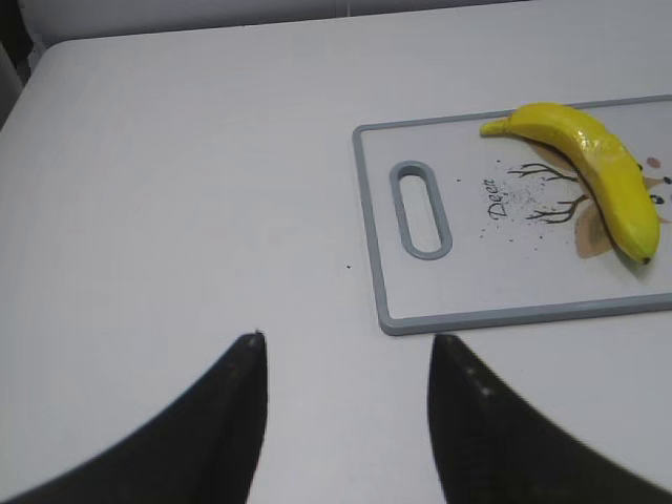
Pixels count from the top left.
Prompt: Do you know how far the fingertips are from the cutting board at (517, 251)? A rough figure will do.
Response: 31 centimeters

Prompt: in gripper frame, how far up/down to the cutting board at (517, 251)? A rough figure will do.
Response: 8 centimeters down

